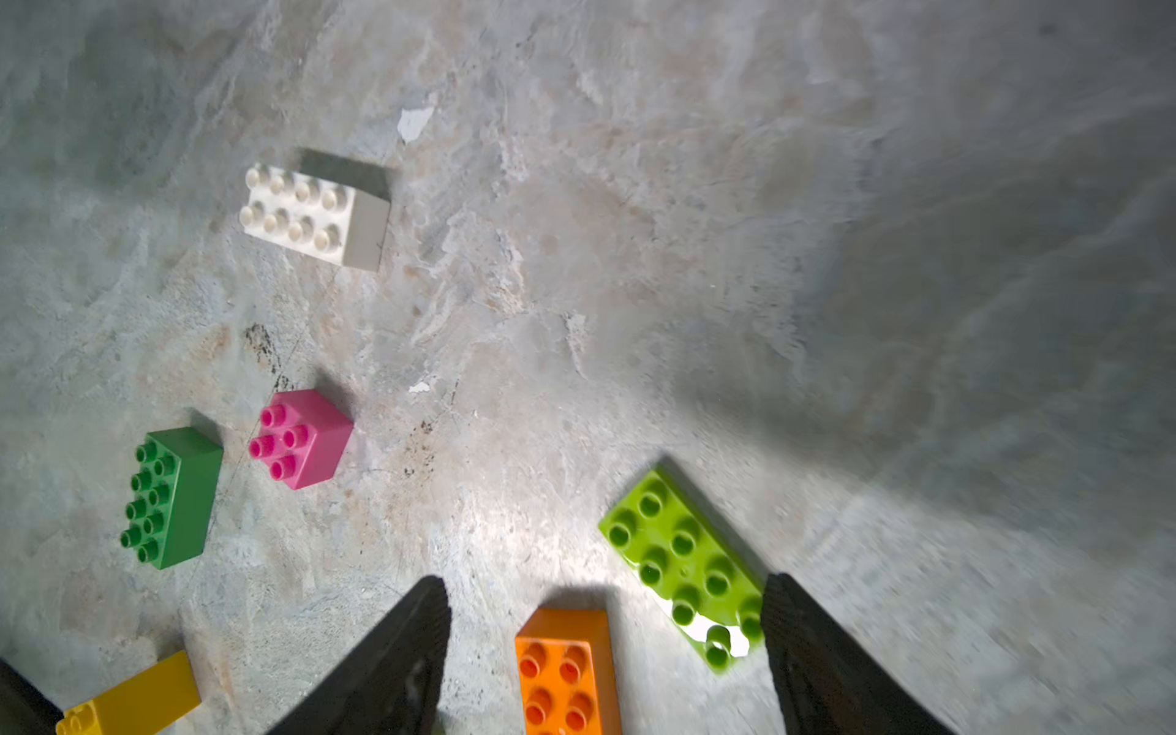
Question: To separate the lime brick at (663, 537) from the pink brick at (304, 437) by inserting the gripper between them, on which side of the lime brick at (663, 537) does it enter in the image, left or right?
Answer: Left.

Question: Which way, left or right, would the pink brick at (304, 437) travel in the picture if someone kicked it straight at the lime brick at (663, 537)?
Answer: Right.

